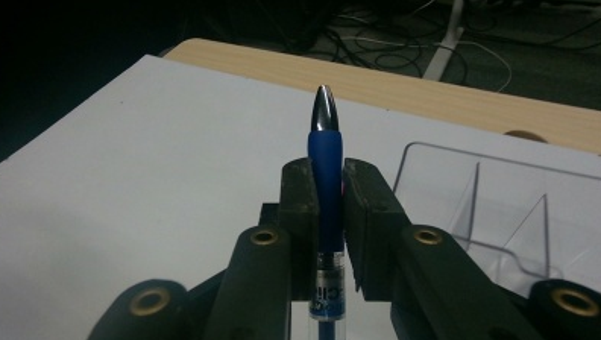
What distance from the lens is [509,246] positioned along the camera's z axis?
0.861ft

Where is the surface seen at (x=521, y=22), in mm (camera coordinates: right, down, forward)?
(1112, -746, 1648)

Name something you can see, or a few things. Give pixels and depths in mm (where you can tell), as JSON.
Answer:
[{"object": "clear plastic compartment holder", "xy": [509, 205]}, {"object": "blue pen", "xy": [325, 144], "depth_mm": 98}]

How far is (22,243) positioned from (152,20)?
4.363ft

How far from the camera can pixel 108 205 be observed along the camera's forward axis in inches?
13.40

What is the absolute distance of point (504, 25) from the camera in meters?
1.64

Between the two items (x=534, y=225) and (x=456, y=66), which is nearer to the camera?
(x=534, y=225)

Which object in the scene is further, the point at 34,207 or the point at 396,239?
the point at 34,207

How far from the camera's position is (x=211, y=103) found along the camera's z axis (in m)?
0.43

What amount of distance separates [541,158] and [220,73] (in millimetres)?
402

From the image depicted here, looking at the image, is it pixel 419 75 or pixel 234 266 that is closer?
pixel 234 266

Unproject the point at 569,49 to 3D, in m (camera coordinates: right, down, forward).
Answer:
(1.202, -0.539, 1.464)

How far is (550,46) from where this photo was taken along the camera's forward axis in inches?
58.69

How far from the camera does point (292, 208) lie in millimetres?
76

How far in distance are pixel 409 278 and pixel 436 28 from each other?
191.8 cm

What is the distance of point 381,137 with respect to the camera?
14.08 inches

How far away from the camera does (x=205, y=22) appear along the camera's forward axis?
4.605 feet

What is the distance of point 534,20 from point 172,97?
1.91 m
